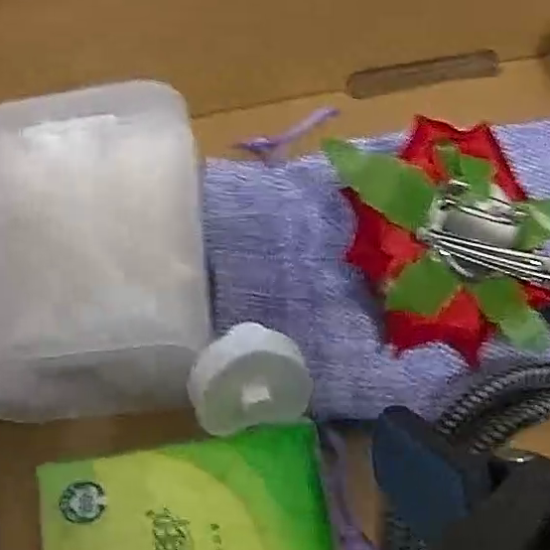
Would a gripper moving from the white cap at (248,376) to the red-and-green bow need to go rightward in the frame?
yes

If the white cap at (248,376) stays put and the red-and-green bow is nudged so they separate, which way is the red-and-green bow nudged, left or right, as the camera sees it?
right

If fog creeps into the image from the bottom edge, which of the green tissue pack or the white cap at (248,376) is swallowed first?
the green tissue pack

